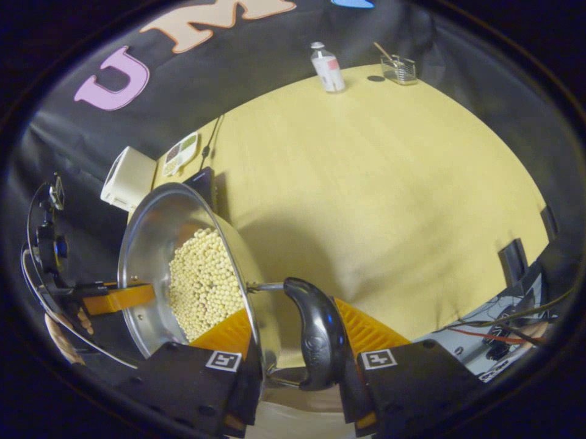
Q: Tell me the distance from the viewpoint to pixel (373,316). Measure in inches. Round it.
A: 9 inches
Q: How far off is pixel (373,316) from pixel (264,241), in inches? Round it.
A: 9 inches
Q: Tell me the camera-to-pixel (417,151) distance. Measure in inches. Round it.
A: 11 inches
